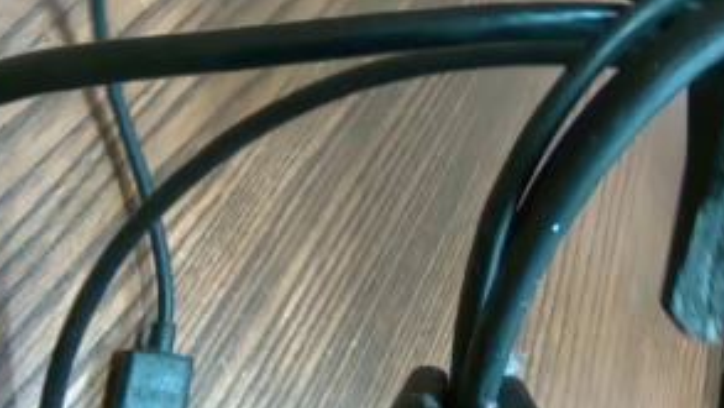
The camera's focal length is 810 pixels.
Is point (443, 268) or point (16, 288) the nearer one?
point (16, 288)
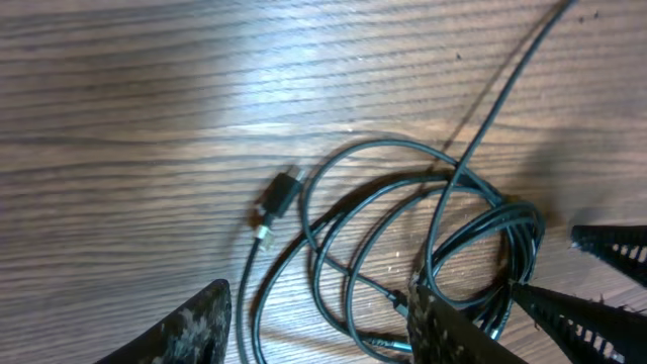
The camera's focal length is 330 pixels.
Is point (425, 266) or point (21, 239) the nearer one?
point (21, 239)
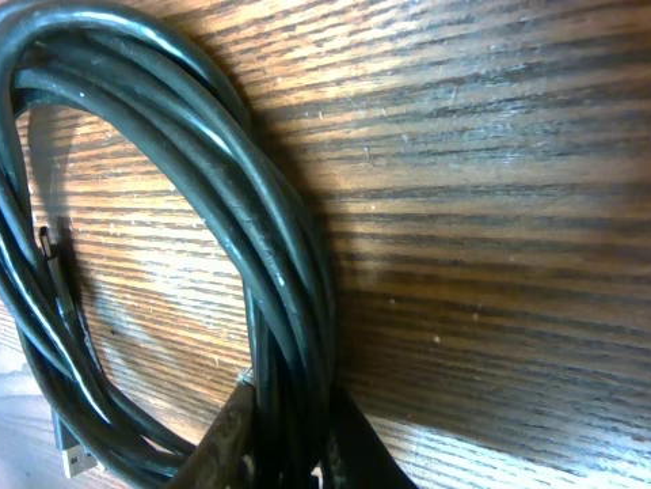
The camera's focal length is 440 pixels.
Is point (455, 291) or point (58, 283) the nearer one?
point (455, 291)
